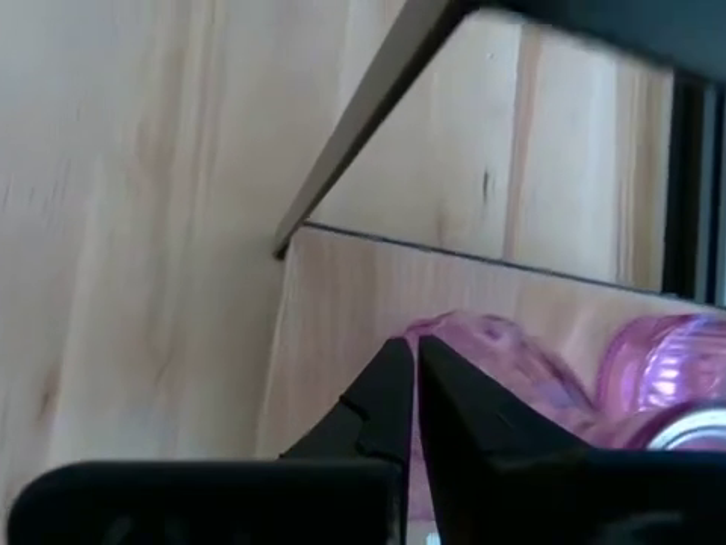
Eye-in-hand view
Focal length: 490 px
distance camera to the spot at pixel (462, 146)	230 millimetres
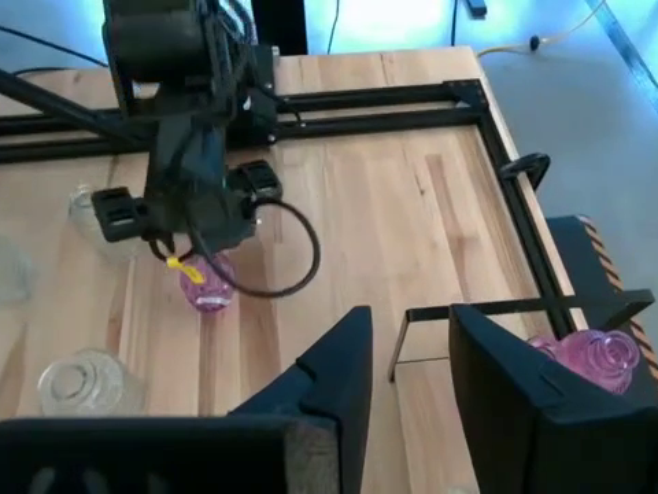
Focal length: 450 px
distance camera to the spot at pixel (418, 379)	439 millimetres
